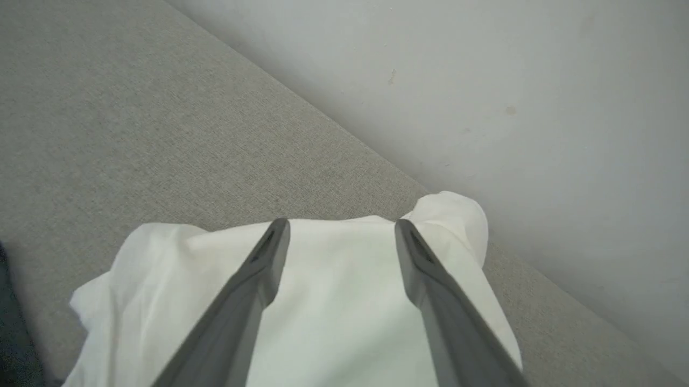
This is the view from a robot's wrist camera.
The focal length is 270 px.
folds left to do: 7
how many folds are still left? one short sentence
There are 7 folds left to do.

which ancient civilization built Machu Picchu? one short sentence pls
The Inca built Machu Picchu.

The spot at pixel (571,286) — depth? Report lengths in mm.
Its depth is about 348mm.

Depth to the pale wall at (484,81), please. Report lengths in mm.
229mm.

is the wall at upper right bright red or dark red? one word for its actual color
white

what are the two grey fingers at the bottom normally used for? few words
gripping and holding objects

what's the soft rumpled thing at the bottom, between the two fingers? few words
a piece of fabric

